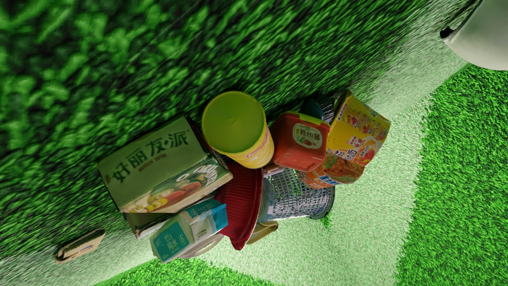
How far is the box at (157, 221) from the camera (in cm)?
69.5
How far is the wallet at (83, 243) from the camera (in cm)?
69.1
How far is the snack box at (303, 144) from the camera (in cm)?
61.4
